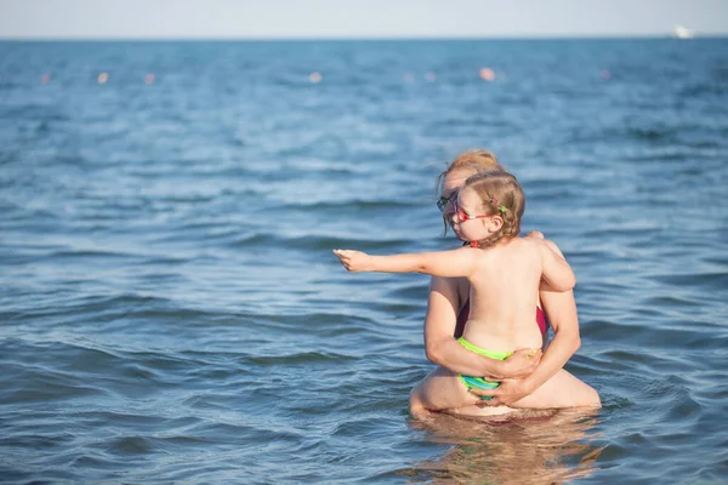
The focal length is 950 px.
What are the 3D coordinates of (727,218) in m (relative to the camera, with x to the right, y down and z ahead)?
(4.18, -0.27, 10.97)

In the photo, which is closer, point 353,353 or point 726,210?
point 353,353

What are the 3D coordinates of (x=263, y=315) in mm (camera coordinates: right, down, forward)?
(-764, 560, 7270)

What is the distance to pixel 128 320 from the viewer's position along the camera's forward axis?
281 inches

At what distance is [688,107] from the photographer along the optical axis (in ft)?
92.7

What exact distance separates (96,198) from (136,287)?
5224mm

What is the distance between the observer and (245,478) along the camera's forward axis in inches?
171

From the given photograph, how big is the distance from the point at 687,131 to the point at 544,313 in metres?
17.7

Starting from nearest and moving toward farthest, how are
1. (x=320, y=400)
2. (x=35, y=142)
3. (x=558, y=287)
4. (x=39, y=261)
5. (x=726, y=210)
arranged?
(x=558, y=287)
(x=320, y=400)
(x=39, y=261)
(x=726, y=210)
(x=35, y=142)

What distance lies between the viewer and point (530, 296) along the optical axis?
4.44m

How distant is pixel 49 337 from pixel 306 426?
8.03 feet

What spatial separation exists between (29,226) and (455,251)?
764 cm

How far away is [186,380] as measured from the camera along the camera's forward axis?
19.2 ft

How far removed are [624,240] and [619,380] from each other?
4274mm

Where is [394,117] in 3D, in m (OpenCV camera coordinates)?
(0.90, -3.64, 27.59)

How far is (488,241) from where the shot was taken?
171 inches

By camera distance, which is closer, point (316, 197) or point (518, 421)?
point (518, 421)

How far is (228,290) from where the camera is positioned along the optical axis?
801 centimetres

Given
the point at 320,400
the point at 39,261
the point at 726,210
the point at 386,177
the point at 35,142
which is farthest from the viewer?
the point at 35,142

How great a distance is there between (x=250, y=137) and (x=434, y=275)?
17.9 metres

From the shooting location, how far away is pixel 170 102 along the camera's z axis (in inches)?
1334

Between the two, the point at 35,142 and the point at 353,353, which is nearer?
the point at 353,353

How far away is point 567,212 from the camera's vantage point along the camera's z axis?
1153cm
